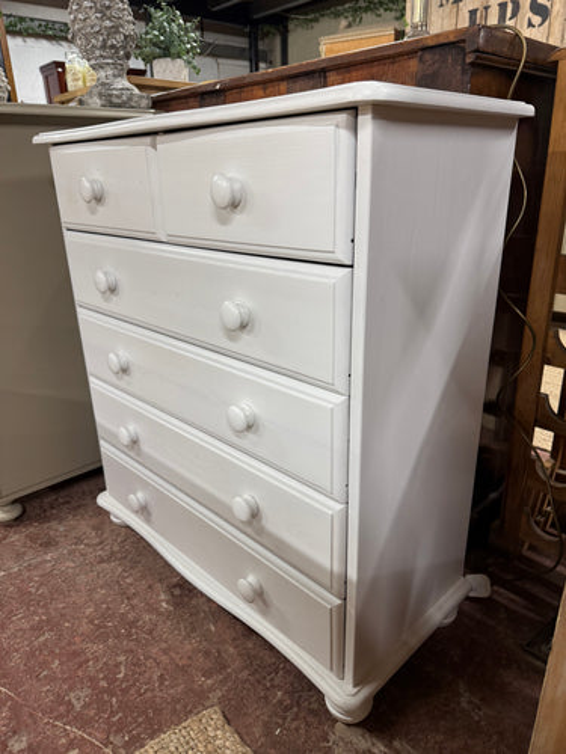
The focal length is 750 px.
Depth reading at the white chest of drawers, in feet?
3.9 ft

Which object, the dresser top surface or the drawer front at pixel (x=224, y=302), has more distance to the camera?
the drawer front

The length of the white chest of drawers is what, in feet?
3.5 ft

